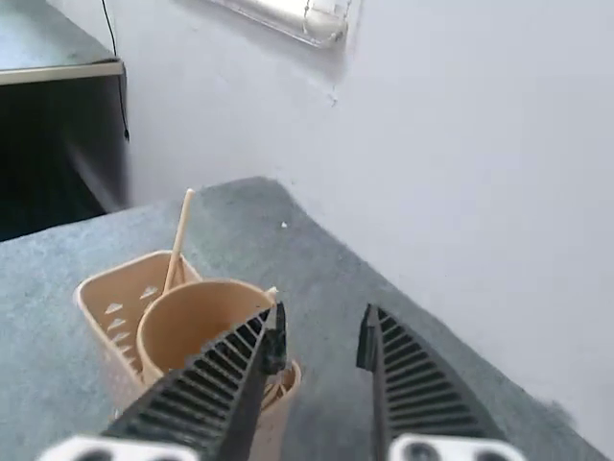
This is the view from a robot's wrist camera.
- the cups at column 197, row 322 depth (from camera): 10 inches
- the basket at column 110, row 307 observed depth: 12 inches
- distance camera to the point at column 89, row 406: 15 inches
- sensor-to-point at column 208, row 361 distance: 4 inches
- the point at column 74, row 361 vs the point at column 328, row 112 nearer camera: The point at column 74, row 361
